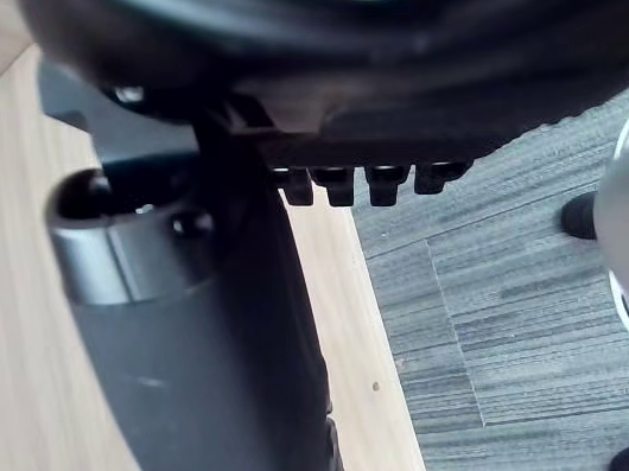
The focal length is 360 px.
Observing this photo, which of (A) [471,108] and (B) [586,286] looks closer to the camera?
(A) [471,108]

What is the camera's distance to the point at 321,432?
0.077 m

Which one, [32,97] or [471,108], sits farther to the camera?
[32,97]

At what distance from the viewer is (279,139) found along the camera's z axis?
62 millimetres

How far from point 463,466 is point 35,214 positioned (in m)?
0.650

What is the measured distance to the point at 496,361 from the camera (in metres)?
0.532

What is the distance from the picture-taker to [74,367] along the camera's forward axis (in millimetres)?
260

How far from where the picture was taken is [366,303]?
0.601 meters

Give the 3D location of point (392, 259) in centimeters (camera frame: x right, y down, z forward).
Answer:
(13.8, 4.2, 62.2)

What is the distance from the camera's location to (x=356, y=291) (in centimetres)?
59.1

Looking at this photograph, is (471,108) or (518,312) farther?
(518,312)

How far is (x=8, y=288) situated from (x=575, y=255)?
2.123ft

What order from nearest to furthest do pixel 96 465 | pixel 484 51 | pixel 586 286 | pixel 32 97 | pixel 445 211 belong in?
pixel 484 51, pixel 96 465, pixel 32 97, pixel 586 286, pixel 445 211

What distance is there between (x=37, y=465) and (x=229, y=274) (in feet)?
1.157

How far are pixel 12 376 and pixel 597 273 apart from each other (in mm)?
670

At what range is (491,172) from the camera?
0.550 m

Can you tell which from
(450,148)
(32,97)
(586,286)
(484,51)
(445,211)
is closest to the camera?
(484,51)

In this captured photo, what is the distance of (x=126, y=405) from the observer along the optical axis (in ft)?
0.178

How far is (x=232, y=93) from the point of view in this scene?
0.048 m

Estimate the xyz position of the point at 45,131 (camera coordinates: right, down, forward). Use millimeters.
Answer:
(-194, -75, 278)

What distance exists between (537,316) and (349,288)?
0.944 ft

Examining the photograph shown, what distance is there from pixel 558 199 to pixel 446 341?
27.4cm

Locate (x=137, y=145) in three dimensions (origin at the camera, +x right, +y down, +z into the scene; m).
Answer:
(-0.023, -0.012, 0.050)
